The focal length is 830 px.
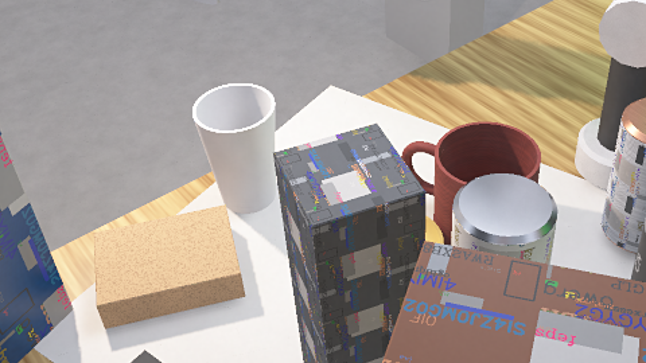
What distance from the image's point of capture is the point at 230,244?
27.51 inches

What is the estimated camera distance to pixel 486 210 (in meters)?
0.59

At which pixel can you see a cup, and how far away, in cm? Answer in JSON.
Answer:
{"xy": [240, 148], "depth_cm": 70.6}

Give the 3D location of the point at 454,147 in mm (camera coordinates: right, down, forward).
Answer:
(114, -30, 722)

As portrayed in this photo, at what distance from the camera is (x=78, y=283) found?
0.72 metres

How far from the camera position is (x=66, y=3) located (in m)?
2.72

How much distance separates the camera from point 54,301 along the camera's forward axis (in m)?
0.67

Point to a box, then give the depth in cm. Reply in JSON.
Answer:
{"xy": [166, 266], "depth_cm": 68.5}

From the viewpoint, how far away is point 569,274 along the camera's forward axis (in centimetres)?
27.9

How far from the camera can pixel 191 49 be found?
2.46m

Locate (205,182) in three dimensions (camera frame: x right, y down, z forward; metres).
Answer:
(-0.114, 0.000, 0.807)

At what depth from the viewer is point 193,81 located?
2.33 meters
